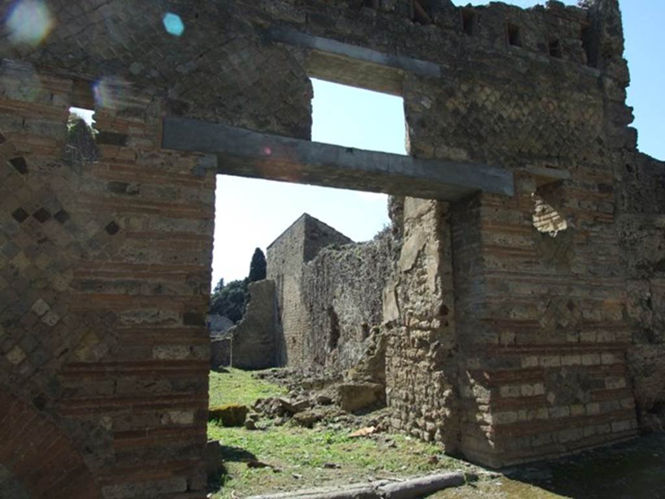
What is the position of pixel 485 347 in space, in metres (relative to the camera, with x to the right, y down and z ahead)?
(1.63, 1.05, 5.73)

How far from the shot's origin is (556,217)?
668 cm

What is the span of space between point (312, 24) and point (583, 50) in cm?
394

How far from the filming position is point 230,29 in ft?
17.3

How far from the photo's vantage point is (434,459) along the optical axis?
5.77 metres

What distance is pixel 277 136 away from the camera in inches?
205

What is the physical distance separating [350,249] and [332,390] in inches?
249

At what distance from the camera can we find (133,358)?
4.32 metres

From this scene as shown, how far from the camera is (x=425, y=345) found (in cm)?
662

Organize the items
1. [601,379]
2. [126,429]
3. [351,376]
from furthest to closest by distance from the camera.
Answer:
1. [351,376]
2. [601,379]
3. [126,429]

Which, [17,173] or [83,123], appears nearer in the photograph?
[17,173]

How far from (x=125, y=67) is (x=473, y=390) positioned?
475 centimetres

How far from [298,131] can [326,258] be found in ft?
38.7

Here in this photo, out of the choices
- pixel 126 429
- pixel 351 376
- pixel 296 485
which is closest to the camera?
pixel 126 429

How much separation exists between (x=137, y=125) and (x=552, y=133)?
490 cm

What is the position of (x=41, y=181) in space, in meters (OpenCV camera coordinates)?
(-2.32, -0.54, 4.29)

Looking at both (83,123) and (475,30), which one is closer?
(475,30)

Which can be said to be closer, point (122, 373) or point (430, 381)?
point (122, 373)

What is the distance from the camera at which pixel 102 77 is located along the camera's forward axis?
4.68 meters

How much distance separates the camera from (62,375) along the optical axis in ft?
13.4

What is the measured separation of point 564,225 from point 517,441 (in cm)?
262

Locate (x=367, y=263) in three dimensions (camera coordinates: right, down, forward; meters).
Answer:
(0.89, 0.35, 13.52)

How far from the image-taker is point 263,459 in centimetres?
607
